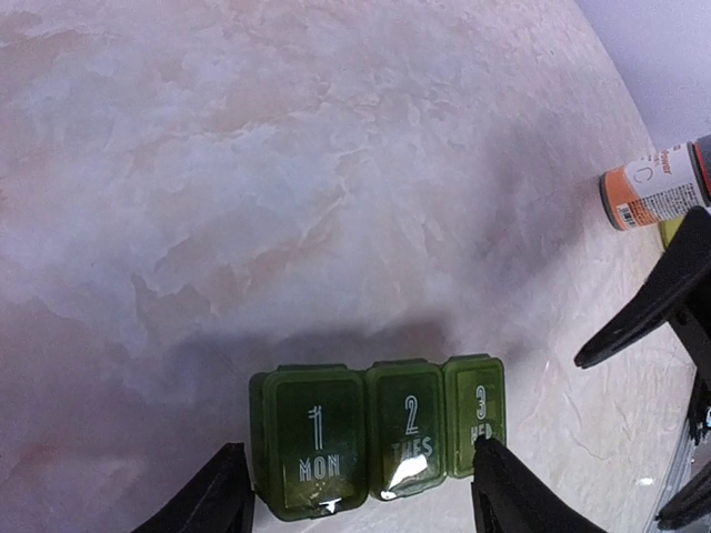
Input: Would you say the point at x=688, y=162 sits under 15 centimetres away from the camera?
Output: No
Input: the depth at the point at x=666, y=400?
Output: Depth: 29.8 centimetres.
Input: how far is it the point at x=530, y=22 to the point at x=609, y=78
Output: About 20.1 centimetres, straight-line.
